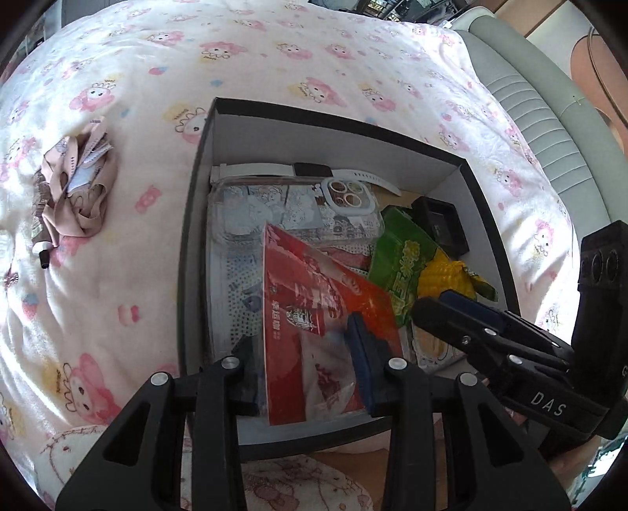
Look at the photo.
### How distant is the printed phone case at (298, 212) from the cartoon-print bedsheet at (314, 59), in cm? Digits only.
42.1

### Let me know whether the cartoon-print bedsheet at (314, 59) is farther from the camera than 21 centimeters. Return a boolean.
true

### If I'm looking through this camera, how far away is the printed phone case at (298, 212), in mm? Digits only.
205

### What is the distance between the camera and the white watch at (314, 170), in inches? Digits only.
9.4

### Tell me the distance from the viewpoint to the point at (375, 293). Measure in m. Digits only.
0.171

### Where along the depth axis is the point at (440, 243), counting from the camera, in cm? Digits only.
24.0

